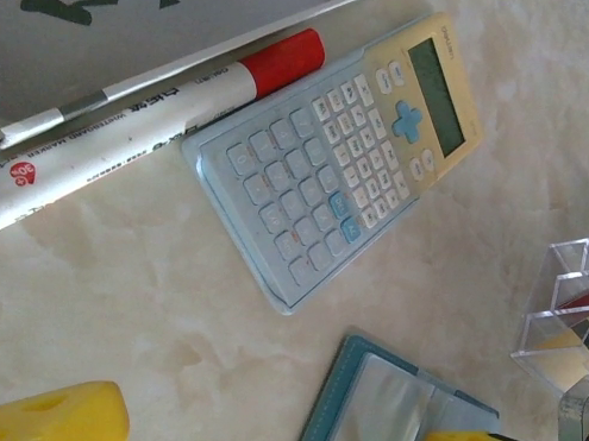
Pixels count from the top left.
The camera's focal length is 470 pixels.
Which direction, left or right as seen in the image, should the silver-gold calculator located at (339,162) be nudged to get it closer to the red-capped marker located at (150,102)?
left
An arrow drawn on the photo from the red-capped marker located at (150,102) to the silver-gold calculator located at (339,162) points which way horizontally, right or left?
right
